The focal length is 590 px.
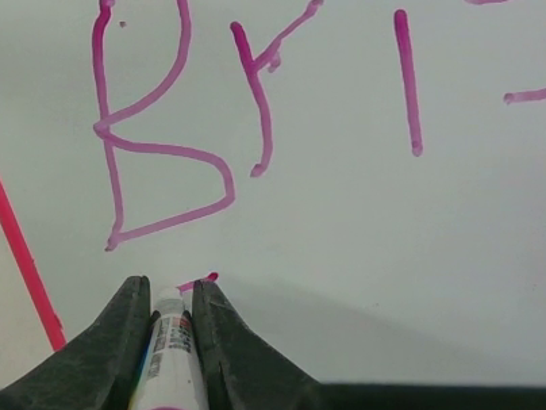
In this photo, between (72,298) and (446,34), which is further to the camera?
(72,298)

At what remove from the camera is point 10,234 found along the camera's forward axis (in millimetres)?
178

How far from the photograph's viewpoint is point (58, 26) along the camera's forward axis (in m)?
0.159

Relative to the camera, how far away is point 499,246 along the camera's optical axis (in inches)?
6.96

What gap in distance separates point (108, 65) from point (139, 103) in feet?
0.045

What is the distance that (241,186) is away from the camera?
0.173 meters

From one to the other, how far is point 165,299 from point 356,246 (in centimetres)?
5.9

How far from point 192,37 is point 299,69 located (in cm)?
3.0

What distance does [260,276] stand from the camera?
181 millimetres

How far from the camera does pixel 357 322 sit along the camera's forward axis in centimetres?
18.5

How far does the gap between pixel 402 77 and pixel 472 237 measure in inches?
1.97

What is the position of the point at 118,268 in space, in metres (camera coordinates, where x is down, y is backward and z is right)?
(0.020, -0.181, -0.049)

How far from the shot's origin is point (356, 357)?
189mm

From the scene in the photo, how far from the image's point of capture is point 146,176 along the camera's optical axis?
0.564 ft

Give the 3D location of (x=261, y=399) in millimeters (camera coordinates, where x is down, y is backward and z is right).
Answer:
(25, -76, -2)

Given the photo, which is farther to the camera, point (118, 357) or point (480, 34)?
point (480, 34)

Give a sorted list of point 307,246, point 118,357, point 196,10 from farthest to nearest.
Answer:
point 307,246 → point 196,10 → point 118,357

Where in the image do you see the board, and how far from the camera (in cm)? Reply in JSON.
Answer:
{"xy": [492, 237], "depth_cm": 17.6}
